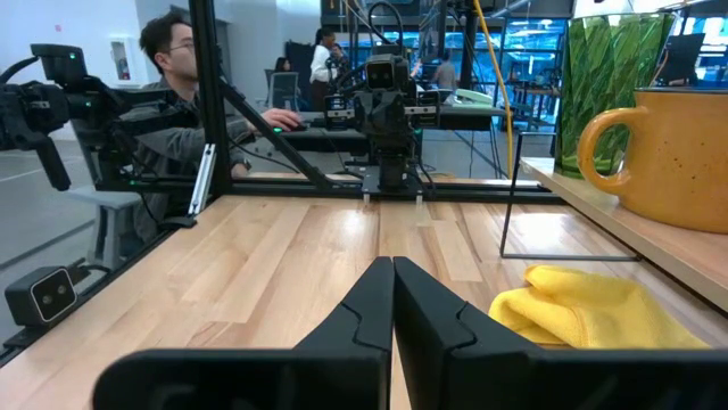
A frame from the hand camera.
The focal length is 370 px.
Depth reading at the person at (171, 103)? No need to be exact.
Somewhere near 0.92 m.
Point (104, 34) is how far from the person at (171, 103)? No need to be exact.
roughly 5.11 m
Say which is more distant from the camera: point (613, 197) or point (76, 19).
Point (76, 19) is further.
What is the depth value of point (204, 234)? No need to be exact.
I'd say 0.59 m.
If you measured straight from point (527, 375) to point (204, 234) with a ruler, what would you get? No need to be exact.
roughly 0.62 m
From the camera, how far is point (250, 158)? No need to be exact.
Close to 0.90 m.
